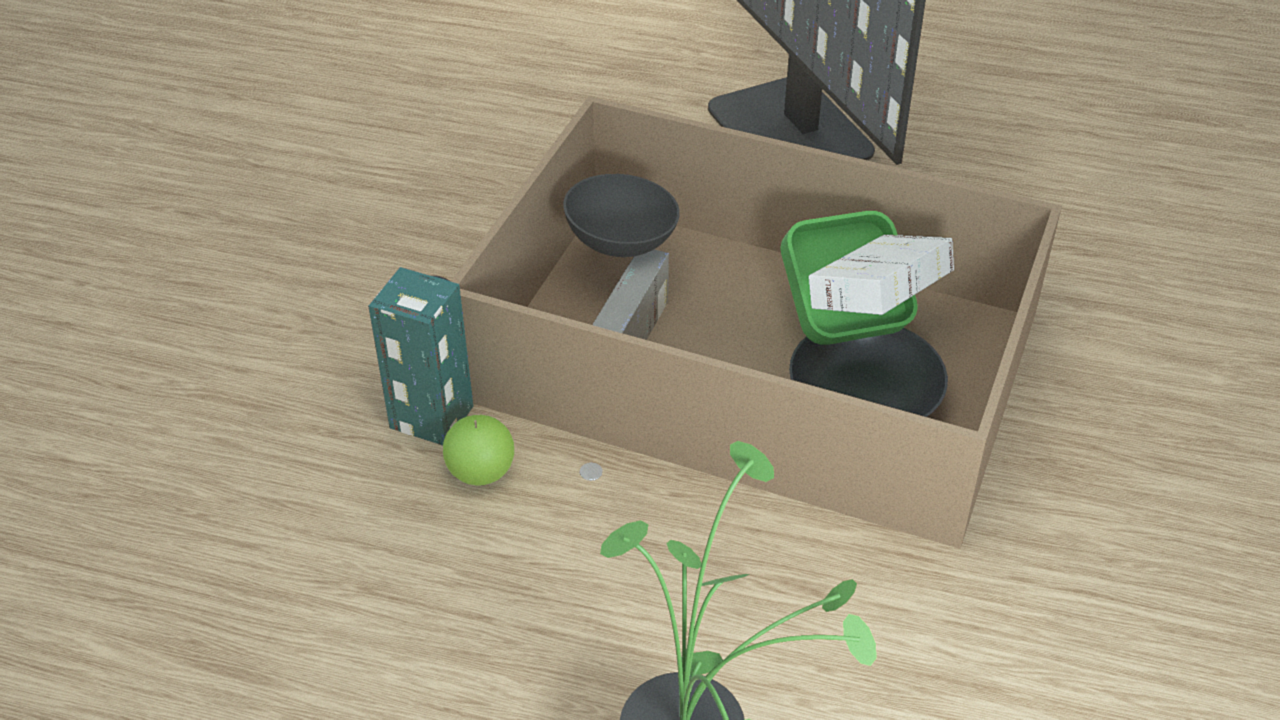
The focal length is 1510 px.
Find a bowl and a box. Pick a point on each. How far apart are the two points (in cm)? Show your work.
Bowl: pixel (621, 214), depth ≈ 186.9 cm
Box: pixel (422, 354), depth ≈ 162.0 cm
Gap in the image plane ≈ 27.4 cm
Depth gap = 186.9 - 162.0 = 24.9 cm
Distance = sqrt(gap in the image plane^2 + depth gap^2) = sqrt(27.4^2 + 24.9^2) = 37.0 cm
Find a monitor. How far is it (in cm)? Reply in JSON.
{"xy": [838, 62], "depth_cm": 194.6}
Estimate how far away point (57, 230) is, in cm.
199.4
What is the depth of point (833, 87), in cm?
197.9
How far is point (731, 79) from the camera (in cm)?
224.1
